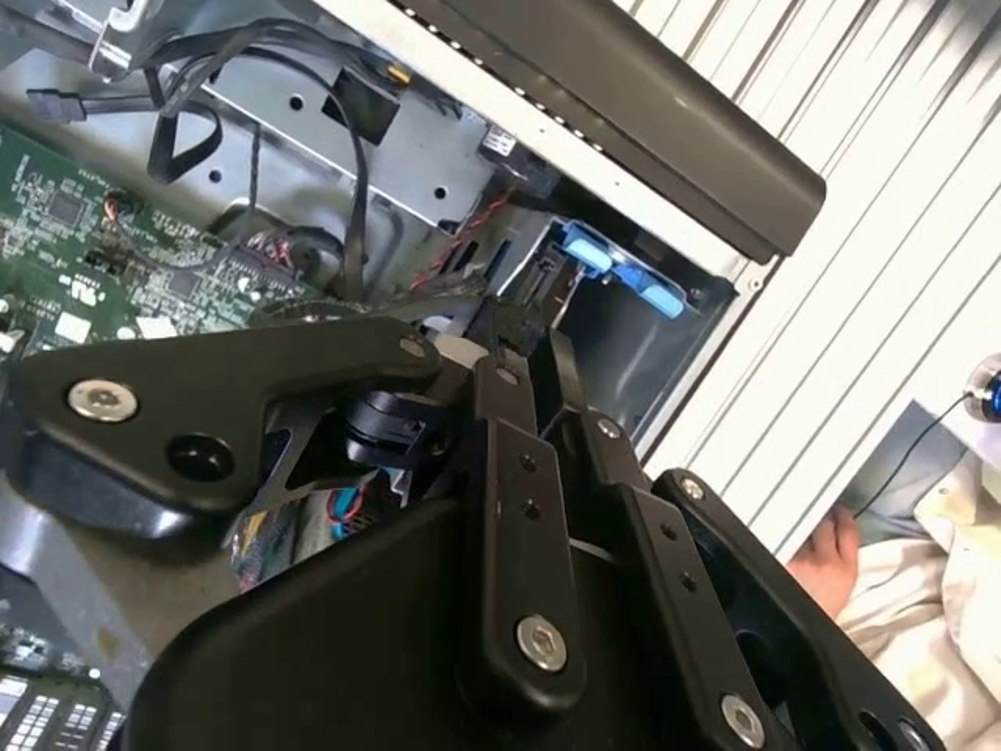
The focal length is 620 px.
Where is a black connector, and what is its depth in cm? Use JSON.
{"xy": [53, 105], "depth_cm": 27.2}
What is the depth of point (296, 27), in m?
0.208
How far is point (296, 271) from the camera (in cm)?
31.4
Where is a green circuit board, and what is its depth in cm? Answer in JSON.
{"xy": [78, 285], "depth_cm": 29.8}
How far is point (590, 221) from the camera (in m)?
0.211
